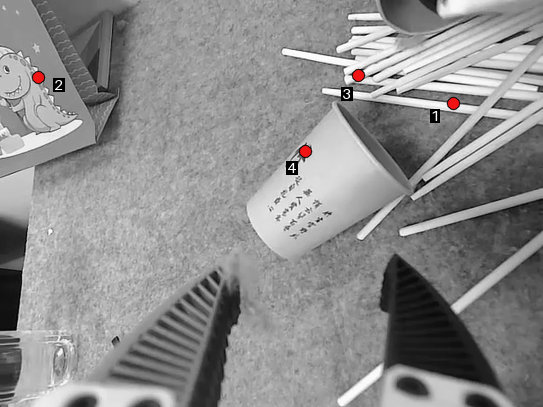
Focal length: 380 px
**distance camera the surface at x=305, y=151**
22.8 centimeters.

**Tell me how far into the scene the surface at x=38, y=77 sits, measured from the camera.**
The surface at x=38, y=77 sits about 40.4 centimeters away.

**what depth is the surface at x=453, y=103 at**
The camera is 25.7 centimeters from the surface at x=453, y=103.

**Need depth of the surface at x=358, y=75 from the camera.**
It's 28.5 centimeters away.

